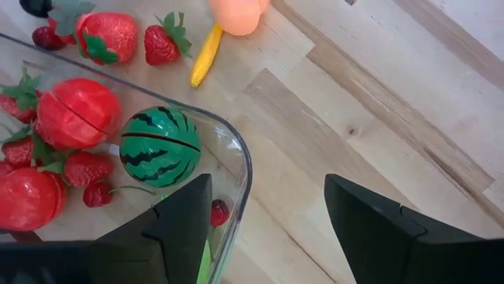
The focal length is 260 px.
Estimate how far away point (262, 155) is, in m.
0.230
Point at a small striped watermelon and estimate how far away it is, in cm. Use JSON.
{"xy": [160, 149], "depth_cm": 17.8}
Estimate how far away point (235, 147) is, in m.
0.233
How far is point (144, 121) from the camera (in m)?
0.180
